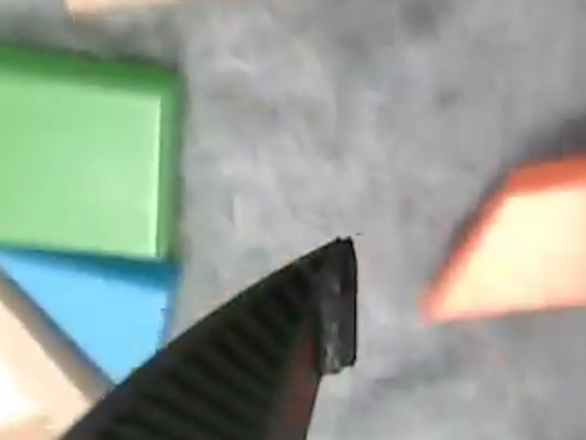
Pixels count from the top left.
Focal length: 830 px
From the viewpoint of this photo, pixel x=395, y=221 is 16 centimeters away.
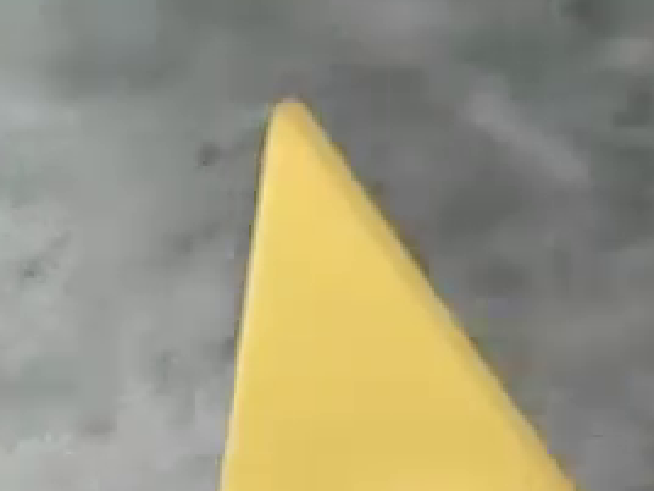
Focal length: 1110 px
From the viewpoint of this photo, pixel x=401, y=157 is 14 centimeters away.
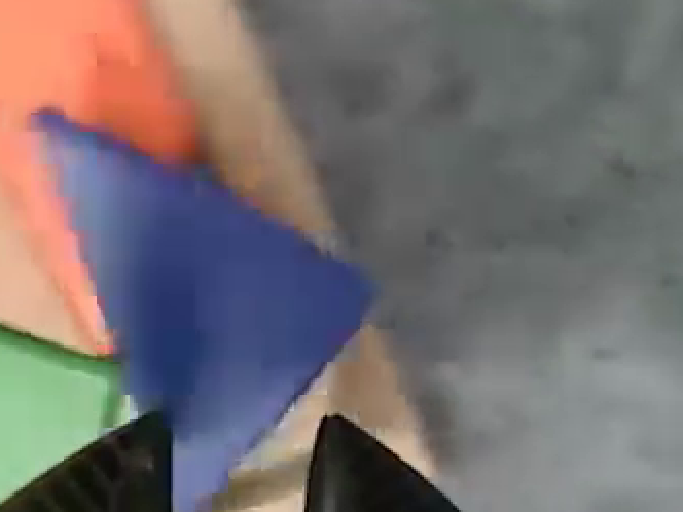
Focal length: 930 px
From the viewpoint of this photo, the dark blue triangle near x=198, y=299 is 12 centimeters away.
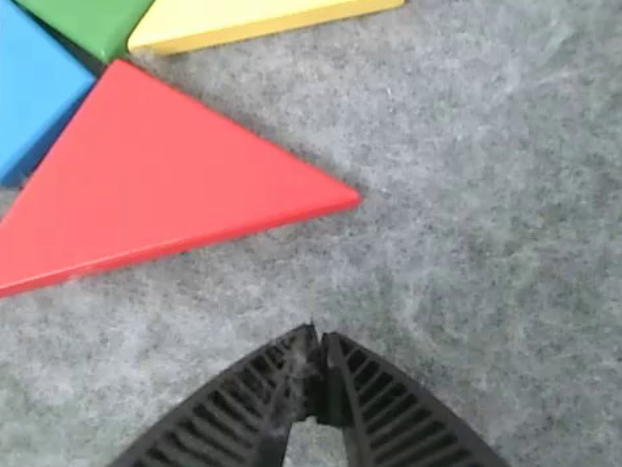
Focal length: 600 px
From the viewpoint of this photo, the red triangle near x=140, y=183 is 14 centimeters away.
